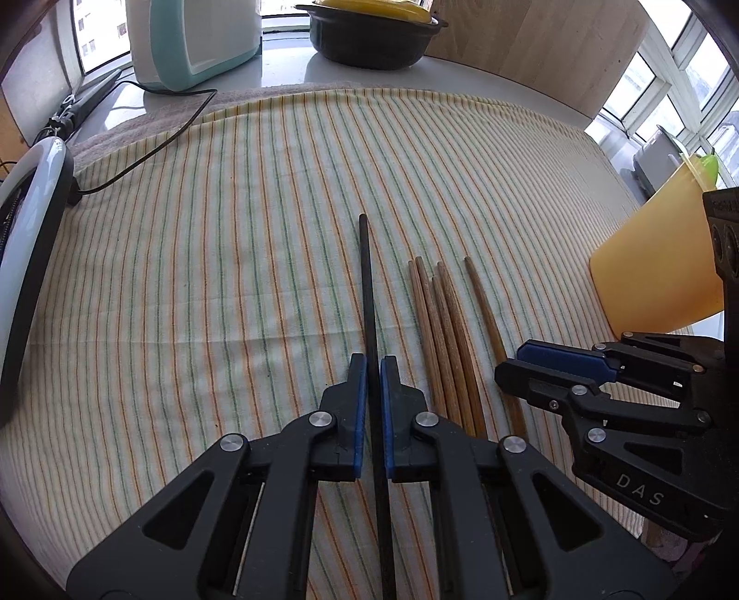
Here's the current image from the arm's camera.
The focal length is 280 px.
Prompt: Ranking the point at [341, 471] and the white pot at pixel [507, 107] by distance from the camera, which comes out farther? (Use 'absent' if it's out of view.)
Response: absent

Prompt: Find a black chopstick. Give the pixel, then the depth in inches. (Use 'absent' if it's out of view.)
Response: [366, 276], 5.6 in

